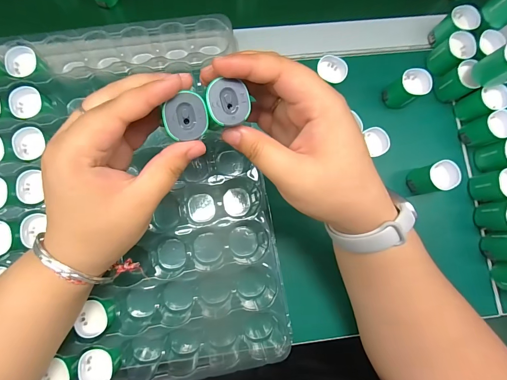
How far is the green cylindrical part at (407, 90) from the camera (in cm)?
31.9
